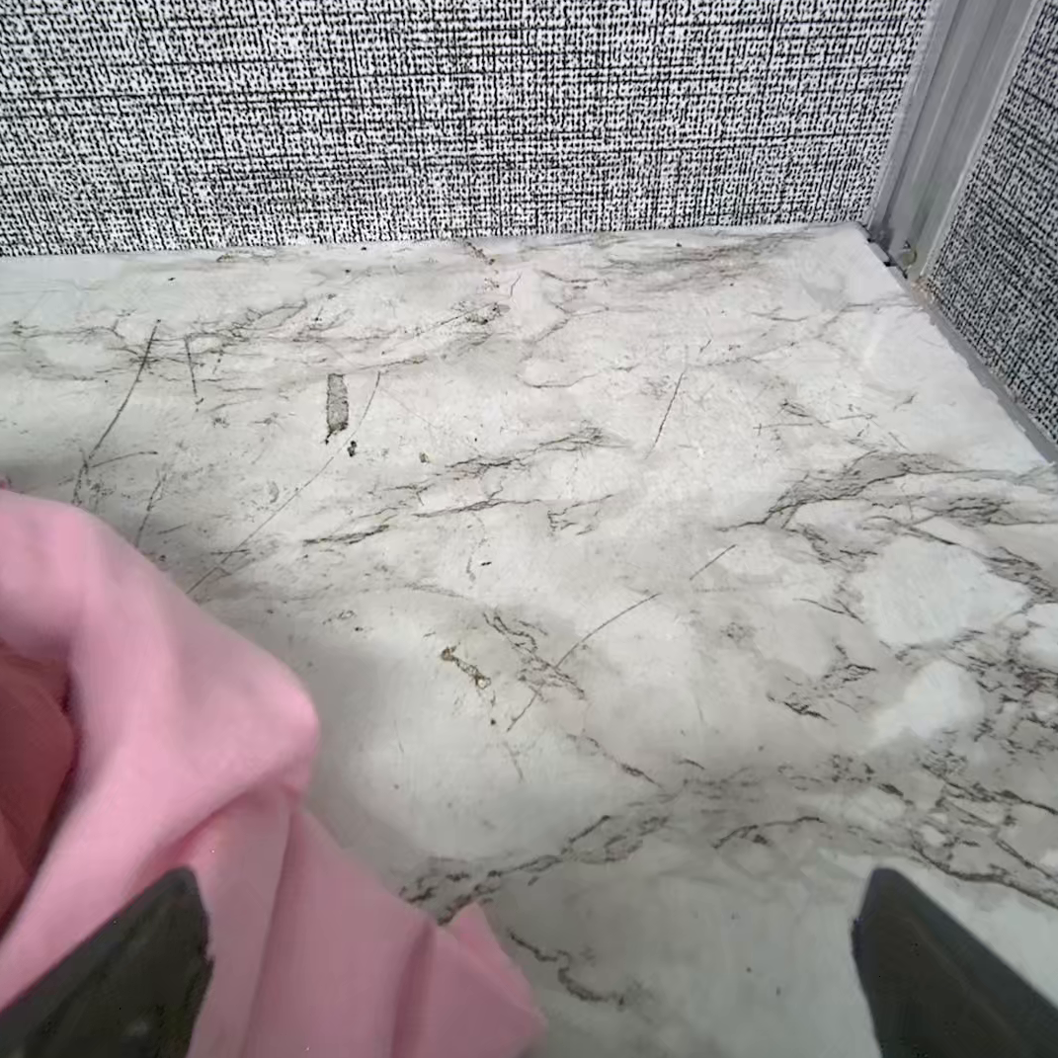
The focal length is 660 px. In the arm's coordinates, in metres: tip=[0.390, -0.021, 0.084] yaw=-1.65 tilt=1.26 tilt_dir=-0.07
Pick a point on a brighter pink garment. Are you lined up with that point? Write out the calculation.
Brighter pink garment: at (368, 1020)
Going straight down, the gripper lands at: (535, 1020)
Offset right in the image ≈ -0.033 m
Offset up in the image ≈ -0.003 m
Image right, in the arm's axes = (cos(yaw), sin(yaw)) = (cos(-1.65), sin(-1.65)) = (-0.079, -0.997)
Image up, in the arm's axes = (-sin(yaw), cos(yaw)) = (0.997, -0.079)
Move = offset right × image right + offset up × image up = -0.033 × (-0.079, -0.997) + (-0.003) × (0.997, -0.079) = (0.000, 0.033) m
Goal = tip + move = (0.390, -0.021) + (0.000, 0.033) = (0.390, 0.012) m
Distance to move = √(0.000² + 0.033²) = 0.033 m
Lined up (within 0.02 m)? 0.033 ≥ 0.02, so no
